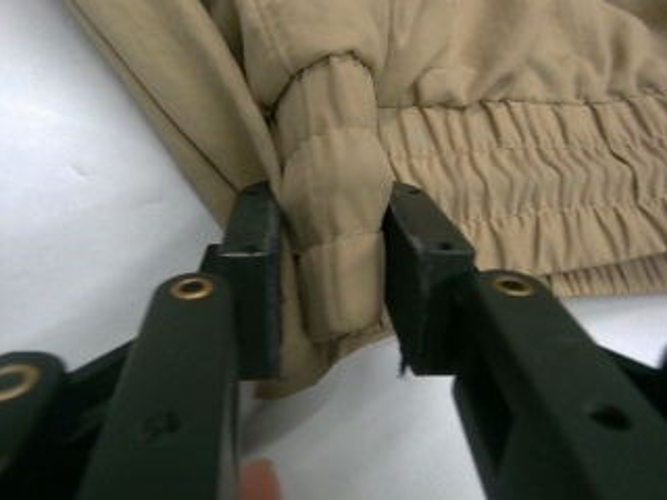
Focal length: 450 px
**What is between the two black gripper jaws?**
A folded part of the tan fabric

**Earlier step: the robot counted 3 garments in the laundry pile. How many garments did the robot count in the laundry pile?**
The robot counted 3 garments in the laundry pile.

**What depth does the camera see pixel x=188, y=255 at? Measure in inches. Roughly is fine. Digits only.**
4

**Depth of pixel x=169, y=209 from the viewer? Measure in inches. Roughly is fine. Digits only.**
4

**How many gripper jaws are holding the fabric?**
Two

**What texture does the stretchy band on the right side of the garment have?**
Gathered, with ruffled ridges

